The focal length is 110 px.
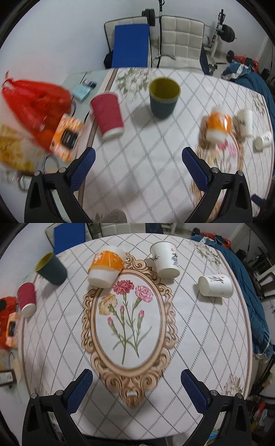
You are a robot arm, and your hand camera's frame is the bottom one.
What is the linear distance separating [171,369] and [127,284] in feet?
0.705

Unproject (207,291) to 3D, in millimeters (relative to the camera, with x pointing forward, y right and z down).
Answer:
(187, 166, -113)

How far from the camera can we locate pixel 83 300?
220mm

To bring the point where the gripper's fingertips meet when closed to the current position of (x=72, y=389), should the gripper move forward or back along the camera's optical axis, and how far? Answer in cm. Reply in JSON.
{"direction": "back", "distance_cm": 6.1}

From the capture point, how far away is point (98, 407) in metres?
0.202

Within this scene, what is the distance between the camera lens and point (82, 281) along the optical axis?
0.741ft

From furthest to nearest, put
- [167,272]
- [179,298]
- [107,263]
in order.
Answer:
[179,298]
[167,272]
[107,263]

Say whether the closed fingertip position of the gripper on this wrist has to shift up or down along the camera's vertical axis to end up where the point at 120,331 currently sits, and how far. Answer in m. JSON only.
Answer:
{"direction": "up", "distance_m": 0.053}

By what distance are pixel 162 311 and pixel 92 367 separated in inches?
7.64

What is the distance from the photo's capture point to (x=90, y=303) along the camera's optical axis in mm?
220

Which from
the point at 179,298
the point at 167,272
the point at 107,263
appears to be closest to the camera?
the point at 107,263

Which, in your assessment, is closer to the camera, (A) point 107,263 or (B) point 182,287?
(A) point 107,263

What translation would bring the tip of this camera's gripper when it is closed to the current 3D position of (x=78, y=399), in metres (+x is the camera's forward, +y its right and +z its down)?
(-0.059, -0.052, 0.016)

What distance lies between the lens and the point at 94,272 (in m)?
0.165

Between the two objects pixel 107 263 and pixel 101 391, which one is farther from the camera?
pixel 101 391

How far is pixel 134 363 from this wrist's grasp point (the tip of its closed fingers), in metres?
0.082

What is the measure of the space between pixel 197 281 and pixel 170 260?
0.112 meters

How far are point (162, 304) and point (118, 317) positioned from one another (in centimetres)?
10.0

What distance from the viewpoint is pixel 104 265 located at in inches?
6.29

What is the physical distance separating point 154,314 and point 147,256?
18.3cm

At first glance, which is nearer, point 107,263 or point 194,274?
point 107,263

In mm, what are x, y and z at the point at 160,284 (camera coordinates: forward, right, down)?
(223, 55, -129)

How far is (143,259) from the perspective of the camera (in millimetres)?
229

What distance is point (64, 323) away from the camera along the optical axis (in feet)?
0.715

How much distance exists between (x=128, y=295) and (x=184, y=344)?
0.164 m

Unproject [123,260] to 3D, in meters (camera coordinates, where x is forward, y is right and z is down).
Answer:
(0.183, -0.030, -0.174)

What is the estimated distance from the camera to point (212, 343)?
0.211m
